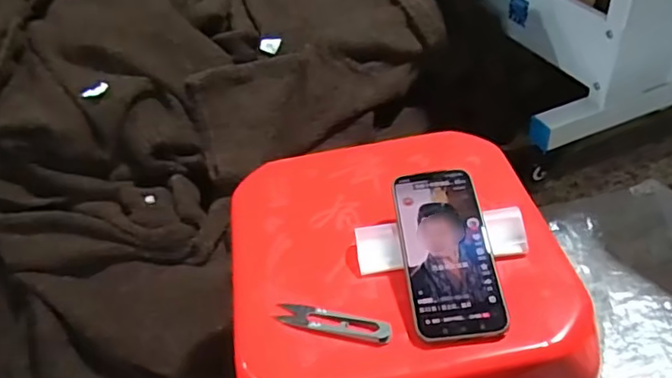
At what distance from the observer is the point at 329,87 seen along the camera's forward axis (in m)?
1.020

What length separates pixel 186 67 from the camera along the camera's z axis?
0.964 meters

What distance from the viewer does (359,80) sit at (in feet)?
3.383

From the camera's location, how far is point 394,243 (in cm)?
51.3

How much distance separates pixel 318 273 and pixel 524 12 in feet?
3.579

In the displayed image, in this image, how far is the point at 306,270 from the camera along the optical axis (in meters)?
0.528

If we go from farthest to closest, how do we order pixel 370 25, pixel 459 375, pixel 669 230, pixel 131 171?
1. pixel 669 230
2. pixel 370 25
3. pixel 131 171
4. pixel 459 375

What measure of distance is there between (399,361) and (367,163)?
9.62 inches

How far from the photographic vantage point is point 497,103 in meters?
1.266

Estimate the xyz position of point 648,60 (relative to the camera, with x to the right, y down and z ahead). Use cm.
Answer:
(67.4, -27.7, 122.7)

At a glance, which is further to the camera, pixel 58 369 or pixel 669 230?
pixel 669 230

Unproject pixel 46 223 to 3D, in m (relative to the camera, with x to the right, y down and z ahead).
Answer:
(-0.441, 0.053, 0.867)

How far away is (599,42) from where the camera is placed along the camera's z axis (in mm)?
1182

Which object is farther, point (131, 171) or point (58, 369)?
point (131, 171)

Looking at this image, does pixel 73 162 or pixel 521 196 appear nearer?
pixel 521 196

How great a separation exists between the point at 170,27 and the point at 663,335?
101.6 cm

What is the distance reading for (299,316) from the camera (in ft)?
1.602

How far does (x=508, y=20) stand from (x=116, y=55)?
970 mm

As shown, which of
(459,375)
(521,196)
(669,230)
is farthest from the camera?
(669,230)

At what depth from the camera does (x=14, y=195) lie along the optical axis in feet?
2.920

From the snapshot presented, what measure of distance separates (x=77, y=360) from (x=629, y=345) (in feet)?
2.968

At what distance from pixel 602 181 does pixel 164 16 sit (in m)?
1.009

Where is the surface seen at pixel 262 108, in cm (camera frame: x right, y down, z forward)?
(-12.4, -13.6, 96.2)
